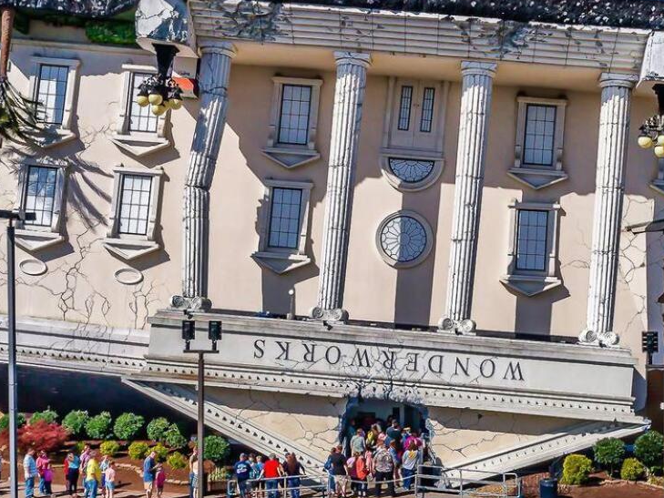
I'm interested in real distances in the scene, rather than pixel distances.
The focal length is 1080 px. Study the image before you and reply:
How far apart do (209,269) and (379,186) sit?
734cm

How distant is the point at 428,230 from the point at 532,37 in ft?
29.1

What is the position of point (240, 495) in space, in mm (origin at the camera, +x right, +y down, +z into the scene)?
(-2739, 7477, 33721)

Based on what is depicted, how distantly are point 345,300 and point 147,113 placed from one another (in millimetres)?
10655

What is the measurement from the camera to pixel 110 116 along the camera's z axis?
141 feet

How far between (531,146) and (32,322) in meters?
20.2

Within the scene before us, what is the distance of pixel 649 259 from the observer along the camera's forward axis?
40.3 meters

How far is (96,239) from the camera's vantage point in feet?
140

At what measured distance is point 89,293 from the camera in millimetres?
42611

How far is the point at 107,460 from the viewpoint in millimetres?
33533

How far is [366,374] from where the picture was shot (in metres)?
36.0

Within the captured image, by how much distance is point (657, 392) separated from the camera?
40069mm

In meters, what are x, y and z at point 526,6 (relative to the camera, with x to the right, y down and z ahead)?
(6.81, -8.51, 36.95)

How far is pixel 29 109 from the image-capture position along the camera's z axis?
1681 inches

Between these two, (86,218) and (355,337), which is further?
(86,218)

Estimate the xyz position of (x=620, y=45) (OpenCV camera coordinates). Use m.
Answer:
(10.14, -7.18, 36.80)

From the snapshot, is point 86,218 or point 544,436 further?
point 86,218

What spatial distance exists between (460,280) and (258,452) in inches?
350

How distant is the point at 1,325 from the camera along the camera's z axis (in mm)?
42017

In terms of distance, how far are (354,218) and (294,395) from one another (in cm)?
867

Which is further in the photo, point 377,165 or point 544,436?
point 377,165
